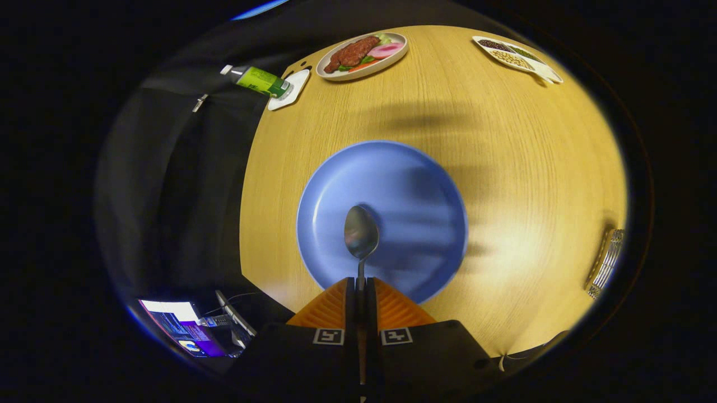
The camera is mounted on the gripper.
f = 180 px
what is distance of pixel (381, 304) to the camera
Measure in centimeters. It's 9.9 centimeters away.
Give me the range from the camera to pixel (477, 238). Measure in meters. I'd estimate 0.160 meters.
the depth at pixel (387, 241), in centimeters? It's about 20.4 centimeters away.
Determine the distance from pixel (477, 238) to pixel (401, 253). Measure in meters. Estimated: 0.085 meters.
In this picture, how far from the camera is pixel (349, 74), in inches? About 9.2 inches from the camera.
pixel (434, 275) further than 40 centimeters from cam no
